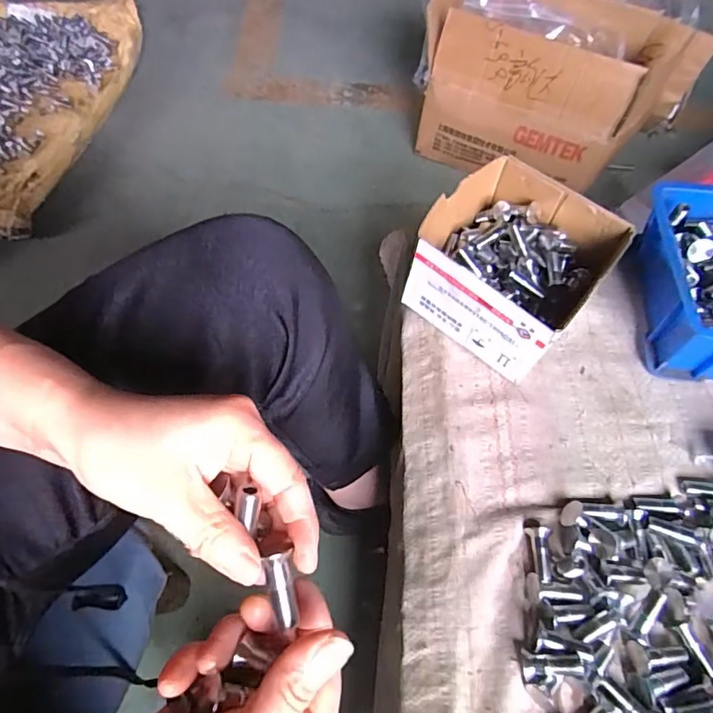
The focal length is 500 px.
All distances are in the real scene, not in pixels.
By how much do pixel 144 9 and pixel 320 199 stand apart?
3.342ft

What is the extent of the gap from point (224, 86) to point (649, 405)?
1.203m

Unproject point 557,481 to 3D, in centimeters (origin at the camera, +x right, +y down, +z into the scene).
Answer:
(15.6, 9.7, 39.2)

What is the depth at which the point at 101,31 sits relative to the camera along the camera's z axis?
1205mm

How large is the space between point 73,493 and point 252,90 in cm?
111.5

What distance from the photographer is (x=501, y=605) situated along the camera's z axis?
1.121 ft

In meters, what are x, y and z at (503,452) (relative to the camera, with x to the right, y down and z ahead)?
(0.117, 0.076, 0.402)

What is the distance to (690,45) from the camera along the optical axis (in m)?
0.972

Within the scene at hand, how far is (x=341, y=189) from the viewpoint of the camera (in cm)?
102.0

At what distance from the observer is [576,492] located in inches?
15.30

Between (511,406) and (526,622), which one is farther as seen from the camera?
(511,406)

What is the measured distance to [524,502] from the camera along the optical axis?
38.5cm

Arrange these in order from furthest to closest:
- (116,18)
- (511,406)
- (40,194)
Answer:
(116,18)
(40,194)
(511,406)

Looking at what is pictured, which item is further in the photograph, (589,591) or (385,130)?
(385,130)

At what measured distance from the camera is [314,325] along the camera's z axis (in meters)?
0.346

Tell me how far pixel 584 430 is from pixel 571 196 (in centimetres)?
20.5

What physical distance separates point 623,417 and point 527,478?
106 millimetres

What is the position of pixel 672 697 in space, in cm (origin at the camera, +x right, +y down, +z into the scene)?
(19.8, 21.4, 31.6)

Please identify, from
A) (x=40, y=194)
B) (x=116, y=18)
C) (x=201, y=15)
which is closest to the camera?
(x=40, y=194)

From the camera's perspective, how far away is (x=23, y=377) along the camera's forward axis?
0.222m

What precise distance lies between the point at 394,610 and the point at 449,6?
0.986 meters

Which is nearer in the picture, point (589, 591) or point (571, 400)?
point (589, 591)

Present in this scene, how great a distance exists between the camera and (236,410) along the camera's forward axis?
227 millimetres
